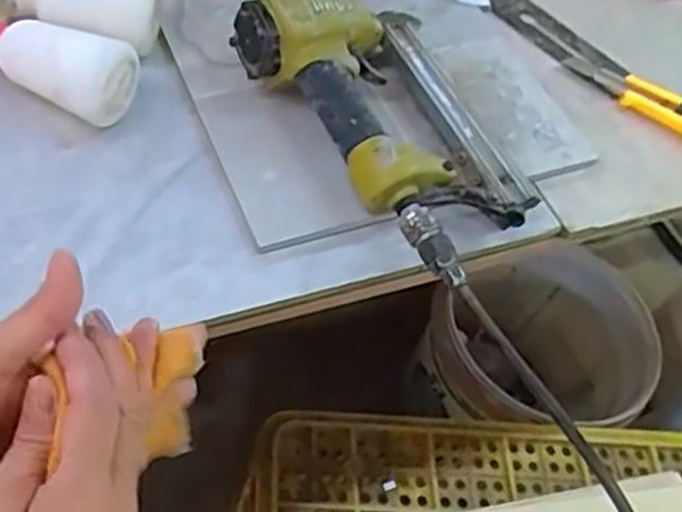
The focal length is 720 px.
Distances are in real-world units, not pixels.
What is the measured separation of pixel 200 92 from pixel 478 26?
0.898 ft

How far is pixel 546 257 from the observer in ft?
3.831

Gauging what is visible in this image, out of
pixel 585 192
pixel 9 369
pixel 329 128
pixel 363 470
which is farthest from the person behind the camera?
pixel 363 470

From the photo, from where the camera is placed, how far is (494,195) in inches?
21.19

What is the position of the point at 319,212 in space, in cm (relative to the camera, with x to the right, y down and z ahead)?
(-1.6, -3.2, 52.6)

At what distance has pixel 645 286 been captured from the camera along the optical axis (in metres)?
1.525

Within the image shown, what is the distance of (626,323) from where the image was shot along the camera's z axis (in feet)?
3.554

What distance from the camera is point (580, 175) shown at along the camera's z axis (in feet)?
2.000

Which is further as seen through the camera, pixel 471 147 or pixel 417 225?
pixel 471 147

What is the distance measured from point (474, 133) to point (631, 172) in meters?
0.140

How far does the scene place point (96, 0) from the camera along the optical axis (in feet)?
1.867

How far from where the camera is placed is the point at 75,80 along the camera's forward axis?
52.4 centimetres

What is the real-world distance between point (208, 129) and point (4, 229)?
0.174 meters

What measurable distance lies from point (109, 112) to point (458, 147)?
0.268 m

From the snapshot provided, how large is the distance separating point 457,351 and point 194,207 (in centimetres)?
60.4

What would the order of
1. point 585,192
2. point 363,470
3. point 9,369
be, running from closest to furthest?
point 9,369, point 585,192, point 363,470

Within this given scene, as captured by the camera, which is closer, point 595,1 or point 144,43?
point 144,43

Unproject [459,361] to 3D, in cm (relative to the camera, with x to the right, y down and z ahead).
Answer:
(16.0, 14.3, 102.8)

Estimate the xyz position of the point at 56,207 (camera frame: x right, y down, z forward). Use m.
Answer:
(-0.202, -0.035, 0.495)

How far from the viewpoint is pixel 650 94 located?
66.9 cm

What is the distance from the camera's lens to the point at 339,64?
0.551 m

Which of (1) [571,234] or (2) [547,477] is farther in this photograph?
(2) [547,477]

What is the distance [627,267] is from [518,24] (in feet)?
3.093
